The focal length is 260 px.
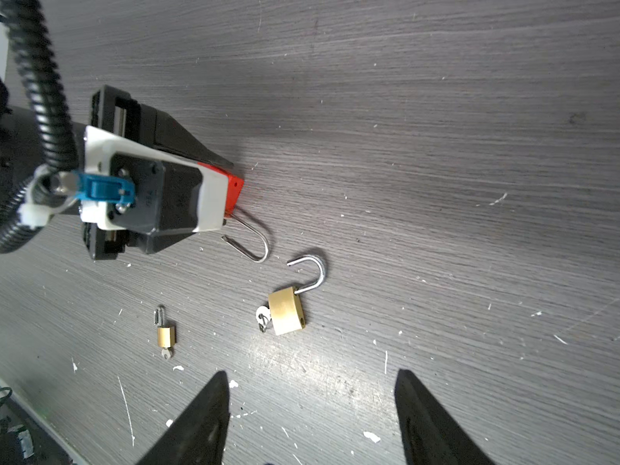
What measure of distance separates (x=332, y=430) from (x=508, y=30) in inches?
12.18

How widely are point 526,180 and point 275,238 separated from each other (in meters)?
0.194

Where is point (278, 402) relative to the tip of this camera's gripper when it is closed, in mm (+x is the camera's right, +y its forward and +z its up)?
(-29, 144, -94)

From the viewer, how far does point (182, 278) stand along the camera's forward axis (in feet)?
0.953

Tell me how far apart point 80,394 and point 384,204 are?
0.467 meters

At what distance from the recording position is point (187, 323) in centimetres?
28.6

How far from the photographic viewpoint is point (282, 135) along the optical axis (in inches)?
9.61

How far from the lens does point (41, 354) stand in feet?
1.335

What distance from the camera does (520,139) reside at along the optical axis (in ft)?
0.562

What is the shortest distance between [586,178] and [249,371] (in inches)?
11.51

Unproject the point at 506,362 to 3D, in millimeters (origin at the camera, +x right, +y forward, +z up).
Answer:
(131, 170, -81)

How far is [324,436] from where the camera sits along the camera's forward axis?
21.9 centimetres

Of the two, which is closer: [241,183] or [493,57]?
[493,57]

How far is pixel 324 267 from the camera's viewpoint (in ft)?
0.714

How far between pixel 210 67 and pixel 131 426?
1.325 ft

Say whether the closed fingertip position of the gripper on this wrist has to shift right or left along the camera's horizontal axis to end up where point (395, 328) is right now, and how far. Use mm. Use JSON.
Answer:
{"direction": "right", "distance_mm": 65}

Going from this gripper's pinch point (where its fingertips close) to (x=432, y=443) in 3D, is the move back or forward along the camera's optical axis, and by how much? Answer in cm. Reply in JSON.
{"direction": "back", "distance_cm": 2.8}

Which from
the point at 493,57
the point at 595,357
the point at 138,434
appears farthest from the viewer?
the point at 138,434

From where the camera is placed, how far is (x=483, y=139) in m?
0.179

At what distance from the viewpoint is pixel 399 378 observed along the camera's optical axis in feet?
0.298

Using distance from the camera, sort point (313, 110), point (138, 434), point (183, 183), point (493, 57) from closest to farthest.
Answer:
point (183, 183)
point (493, 57)
point (313, 110)
point (138, 434)

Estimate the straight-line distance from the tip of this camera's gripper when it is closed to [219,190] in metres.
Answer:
0.101

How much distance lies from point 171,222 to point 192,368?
0.714 feet

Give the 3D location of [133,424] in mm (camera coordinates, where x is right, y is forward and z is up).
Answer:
(-214, 317, -218)

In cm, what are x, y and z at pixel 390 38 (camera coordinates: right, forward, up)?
(6.4, 20.7, 14.4)

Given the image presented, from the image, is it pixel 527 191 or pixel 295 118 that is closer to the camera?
pixel 527 191

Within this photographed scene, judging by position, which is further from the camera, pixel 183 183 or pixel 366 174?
pixel 366 174
